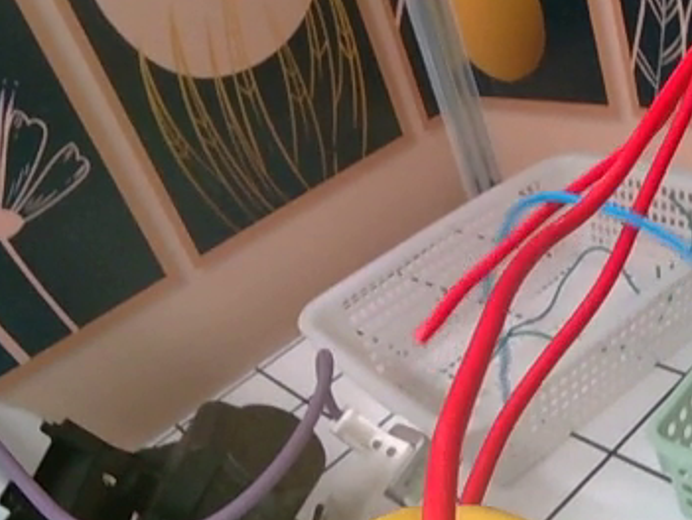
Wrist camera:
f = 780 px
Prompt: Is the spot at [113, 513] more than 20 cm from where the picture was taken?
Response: yes

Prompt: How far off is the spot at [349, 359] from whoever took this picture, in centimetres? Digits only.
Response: 61.6

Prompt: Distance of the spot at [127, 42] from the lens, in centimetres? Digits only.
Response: 80.3

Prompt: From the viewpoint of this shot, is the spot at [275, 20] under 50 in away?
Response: yes

